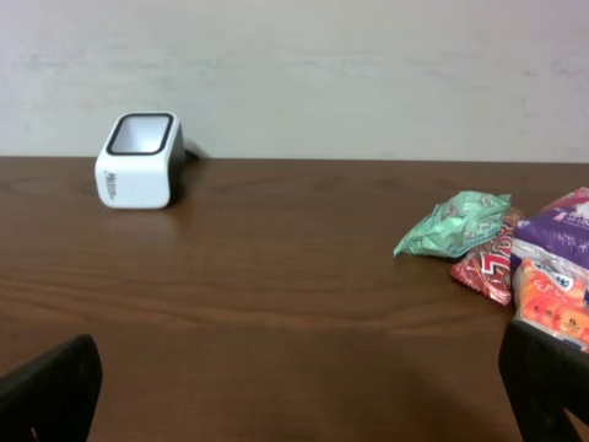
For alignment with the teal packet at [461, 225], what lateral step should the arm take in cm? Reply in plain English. Centering the tool tip on the teal packet at [461, 225] calls for a sideways translation of 15.9 cm right.
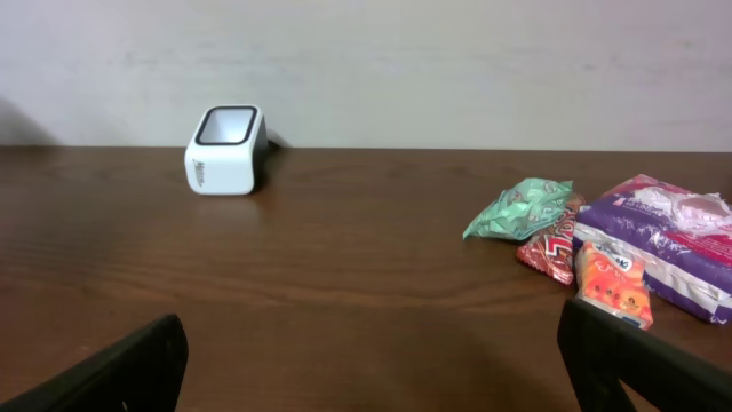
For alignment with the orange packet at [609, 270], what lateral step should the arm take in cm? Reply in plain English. Centering the tool tip on the orange packet at [609, 270] calls for a sideways translation of 20.1 cm right.
